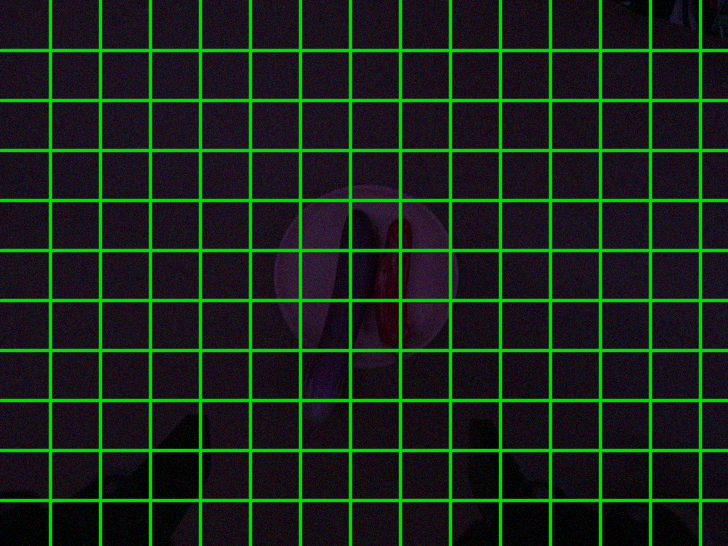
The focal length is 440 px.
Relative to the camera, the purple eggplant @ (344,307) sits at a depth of 45.4 cm.
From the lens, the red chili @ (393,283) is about 46.5 cm away.
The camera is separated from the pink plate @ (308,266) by 49.6 cm.
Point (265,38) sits 46.7 cm from the camera.
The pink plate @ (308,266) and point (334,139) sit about 14.3 cm from each other.
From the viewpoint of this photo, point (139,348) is 52.1 cm away.
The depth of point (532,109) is 47.5 cm.
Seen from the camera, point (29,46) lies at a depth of 47.2 cm.
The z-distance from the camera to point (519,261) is 50.0 cm.
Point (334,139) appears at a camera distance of 48.2 cm.
